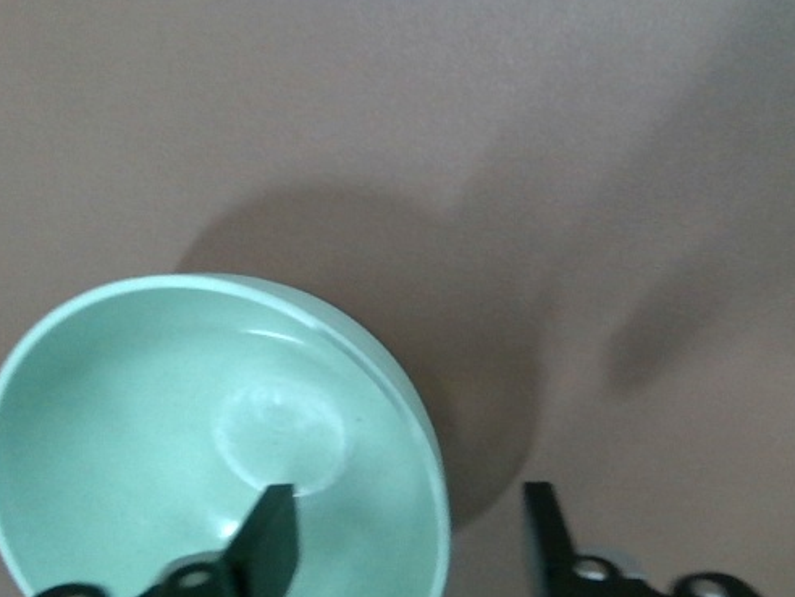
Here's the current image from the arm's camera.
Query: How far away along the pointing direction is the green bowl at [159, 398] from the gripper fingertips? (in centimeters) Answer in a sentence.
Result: Projected onto the approach axis, the distance from the fingertips to the green bowl at [159, 398] comes to 3.0cm.
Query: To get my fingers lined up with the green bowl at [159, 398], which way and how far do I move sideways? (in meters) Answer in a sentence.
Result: In the left-right direction, the green bowl at [159, 398] is displaced from the claw by 0.079m to the left.
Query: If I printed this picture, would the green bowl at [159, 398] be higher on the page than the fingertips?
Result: Yes.
